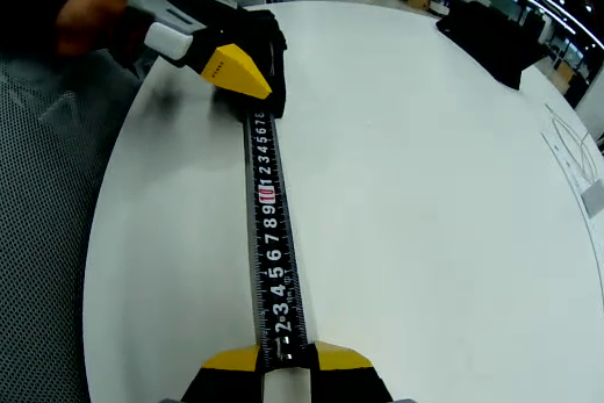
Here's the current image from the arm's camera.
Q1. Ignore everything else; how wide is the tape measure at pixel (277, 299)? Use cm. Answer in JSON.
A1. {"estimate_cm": 2}

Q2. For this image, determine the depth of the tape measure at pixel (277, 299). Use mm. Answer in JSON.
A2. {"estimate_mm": 123}

